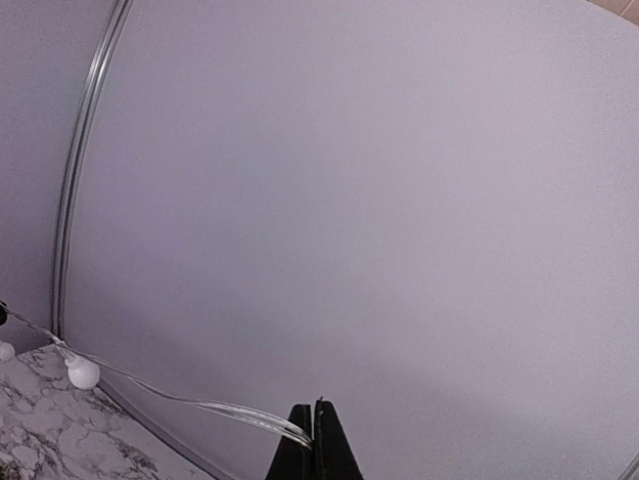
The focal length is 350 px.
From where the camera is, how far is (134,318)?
0.609 m

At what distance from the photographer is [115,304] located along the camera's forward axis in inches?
24.71

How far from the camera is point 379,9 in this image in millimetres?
411

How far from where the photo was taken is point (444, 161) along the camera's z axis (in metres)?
0.407

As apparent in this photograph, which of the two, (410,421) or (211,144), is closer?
(410,421)

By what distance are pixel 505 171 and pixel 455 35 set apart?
188 millimetres

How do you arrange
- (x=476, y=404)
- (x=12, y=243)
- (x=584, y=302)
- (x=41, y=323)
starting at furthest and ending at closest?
(x=41, y=323)
(x=12, y=243)
(x=476, y=404)
(x=584, y=302)

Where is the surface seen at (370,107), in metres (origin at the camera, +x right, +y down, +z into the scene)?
(0.067, -0.170, 0.430)

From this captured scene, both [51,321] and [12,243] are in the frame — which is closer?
[12,243]

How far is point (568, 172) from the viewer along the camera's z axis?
1.159 ft

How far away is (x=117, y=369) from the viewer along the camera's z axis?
0.646 meters

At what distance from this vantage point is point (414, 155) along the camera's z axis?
41.9 centimetres

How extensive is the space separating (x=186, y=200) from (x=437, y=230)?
38.3 centimetres

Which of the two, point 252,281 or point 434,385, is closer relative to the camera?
point 434,385

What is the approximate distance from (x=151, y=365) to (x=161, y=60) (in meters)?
0.580

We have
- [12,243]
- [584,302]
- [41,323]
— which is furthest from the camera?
[41,323]

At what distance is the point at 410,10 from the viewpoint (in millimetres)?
397

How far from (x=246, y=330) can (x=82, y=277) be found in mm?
447

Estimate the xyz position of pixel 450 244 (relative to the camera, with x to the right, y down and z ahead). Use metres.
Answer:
(0.161, 0.005, 0.413)

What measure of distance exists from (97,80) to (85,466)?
0.763 metres

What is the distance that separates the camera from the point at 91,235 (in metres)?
0.639

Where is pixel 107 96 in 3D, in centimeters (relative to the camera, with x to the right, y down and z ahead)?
(-43.9, -29.9, 60.1)

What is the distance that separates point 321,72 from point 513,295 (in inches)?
15.21
